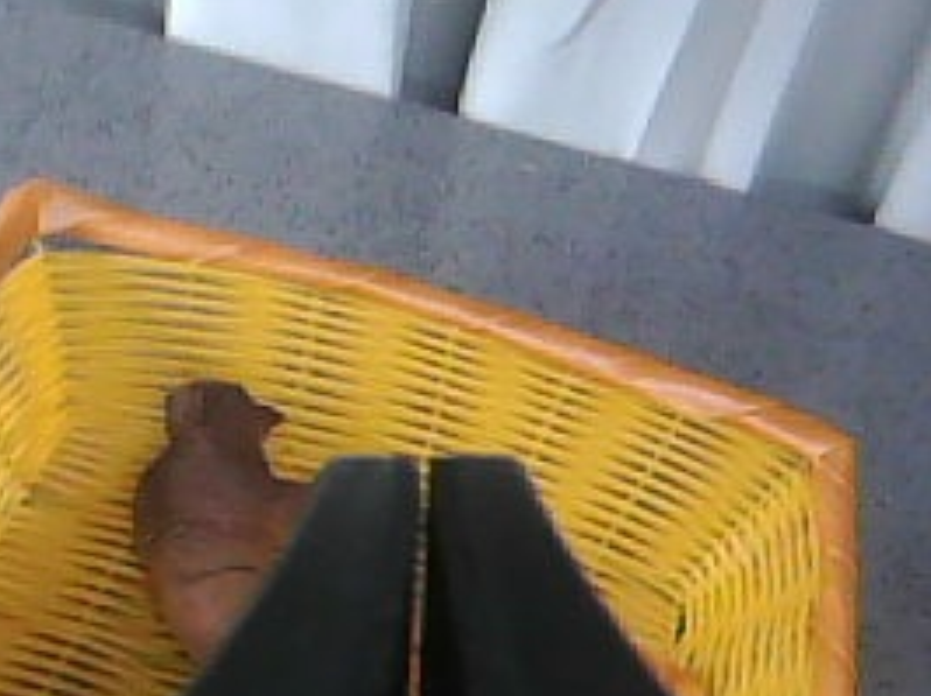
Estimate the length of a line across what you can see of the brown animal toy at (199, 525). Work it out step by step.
True span ≈ 7.1 cm
Endpoints: (157, 609), (261, 403)
Span in pixels = √((261 − 157)² + (609 − 403)²) = 231 px
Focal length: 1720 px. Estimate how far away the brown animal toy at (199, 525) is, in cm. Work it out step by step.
Depth = focal length × true span / span in pixels = 1720 × 7.1 / 231 = 52.9 cm
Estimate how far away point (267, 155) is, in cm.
70.7
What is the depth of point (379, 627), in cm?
8.8
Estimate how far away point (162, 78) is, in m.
0.73
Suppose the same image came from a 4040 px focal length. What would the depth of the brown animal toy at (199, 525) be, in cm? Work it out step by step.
Depth = focal length × true span / span in pixels = 4040 × 7.1 / 231 = 124.2 cm
